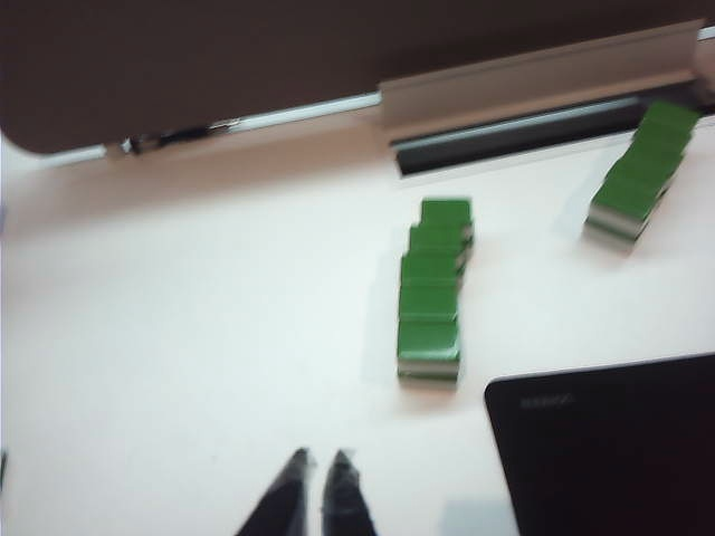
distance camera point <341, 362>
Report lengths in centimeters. approximately 40.3 cm
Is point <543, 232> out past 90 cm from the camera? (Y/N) N
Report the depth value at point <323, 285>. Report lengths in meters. approximately 0.456 m
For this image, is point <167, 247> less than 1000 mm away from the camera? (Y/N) Y
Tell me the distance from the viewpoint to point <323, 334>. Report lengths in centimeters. approximately 42.2 cm
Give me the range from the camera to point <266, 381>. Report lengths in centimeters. approximately 40.0 cm
